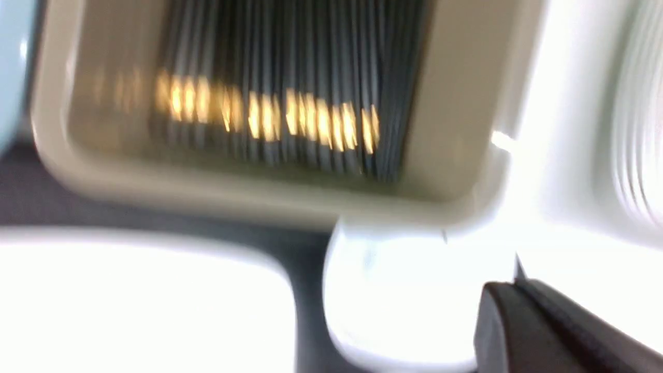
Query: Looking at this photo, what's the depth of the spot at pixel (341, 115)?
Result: The spot at pixel (341, 115) has a depth from the camera of 0.310 m.
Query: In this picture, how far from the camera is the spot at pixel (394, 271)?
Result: The distance between the lens and the spot at pixel (394, 271) is 0.325 m.
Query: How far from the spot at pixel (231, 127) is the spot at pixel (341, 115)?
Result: The Euclidean distance from the spot at pixel (341, 115) to the spot at pixel (231, 127) measures 0.071 m.
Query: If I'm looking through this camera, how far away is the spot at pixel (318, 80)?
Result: Looking through the camera, the spot at pixel (318, 80) is about 0.306 m away.
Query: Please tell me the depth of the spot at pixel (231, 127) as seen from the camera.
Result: In this image, the depth of the spot at pixel (231, 127) is roughly 0.296 m.
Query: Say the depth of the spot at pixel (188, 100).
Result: The spot at pixel (188, 100) is at a depth of 0.293 m.
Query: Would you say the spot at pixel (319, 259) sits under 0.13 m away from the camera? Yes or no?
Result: No.
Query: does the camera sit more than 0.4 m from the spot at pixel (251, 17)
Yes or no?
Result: No.
